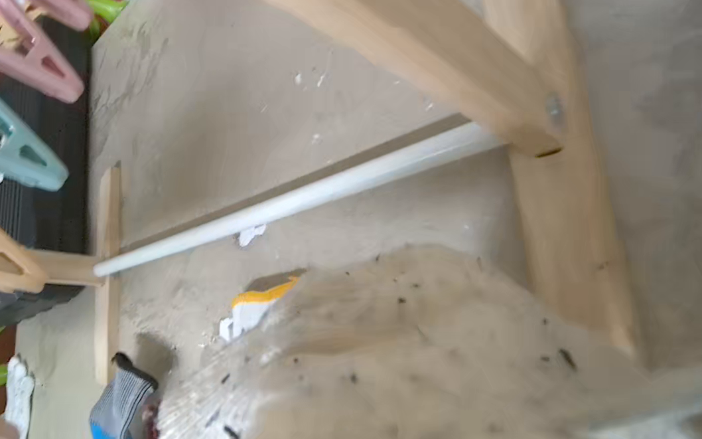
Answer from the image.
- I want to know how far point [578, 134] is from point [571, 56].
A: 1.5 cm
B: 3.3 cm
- B
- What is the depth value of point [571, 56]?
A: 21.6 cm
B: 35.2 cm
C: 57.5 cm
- A
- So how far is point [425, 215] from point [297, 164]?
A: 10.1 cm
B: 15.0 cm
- A
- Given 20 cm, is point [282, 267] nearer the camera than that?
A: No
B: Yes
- A
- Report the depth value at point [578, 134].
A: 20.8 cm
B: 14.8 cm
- A
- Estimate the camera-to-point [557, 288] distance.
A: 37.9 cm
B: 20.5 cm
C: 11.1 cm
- B
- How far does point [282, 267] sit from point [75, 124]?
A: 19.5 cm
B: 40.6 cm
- B
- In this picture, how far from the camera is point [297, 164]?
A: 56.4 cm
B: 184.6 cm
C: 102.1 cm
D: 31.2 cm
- D
